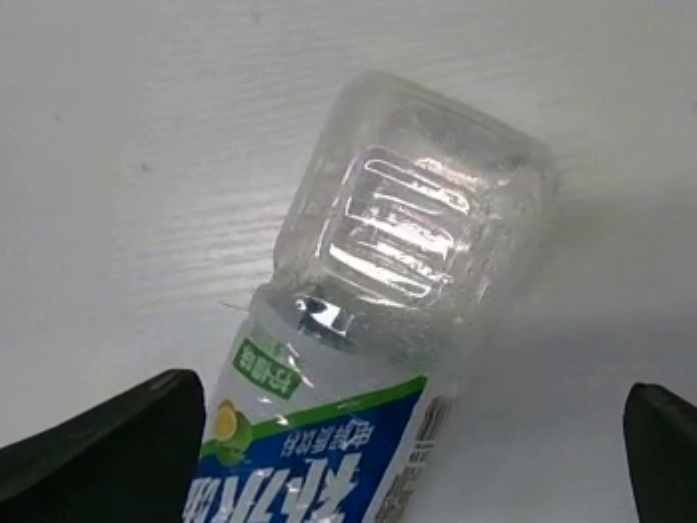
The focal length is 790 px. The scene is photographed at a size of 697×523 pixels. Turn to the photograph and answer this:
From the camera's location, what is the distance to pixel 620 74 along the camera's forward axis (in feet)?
0.797

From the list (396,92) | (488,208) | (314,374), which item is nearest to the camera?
(314,374)

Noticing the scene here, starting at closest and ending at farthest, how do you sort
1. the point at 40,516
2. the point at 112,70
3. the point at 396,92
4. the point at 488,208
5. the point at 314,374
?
the point at 40,516 → the point at 314,374 → the point at 488,208 → the point at 396,92 → the point at 112,70

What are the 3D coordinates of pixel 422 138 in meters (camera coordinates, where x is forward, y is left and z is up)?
(0.211, -0.020, 0.033)

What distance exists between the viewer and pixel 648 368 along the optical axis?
243 mm

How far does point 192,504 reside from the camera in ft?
0.694

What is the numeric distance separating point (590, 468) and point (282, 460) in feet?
0.351

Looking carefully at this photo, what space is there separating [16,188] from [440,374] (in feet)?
0.580

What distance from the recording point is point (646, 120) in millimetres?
241

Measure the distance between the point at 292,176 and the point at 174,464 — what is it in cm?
14.5

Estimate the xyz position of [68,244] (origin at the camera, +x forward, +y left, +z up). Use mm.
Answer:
(290, 98, 6)

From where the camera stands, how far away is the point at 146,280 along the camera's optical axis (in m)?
0.283

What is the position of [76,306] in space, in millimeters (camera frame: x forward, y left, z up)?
(290, 95, -16)

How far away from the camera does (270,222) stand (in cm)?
27.2

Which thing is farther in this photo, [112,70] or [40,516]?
[112,70]

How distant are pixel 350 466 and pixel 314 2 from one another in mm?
153

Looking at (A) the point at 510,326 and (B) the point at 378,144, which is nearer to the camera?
(B) the point at 378,144

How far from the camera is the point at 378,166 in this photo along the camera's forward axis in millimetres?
205

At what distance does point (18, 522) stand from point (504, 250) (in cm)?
18.4

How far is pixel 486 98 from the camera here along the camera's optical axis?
25.3cm

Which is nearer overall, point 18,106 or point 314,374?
point 314,374

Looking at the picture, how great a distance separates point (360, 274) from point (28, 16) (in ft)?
0.546

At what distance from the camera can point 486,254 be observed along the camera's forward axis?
241mm
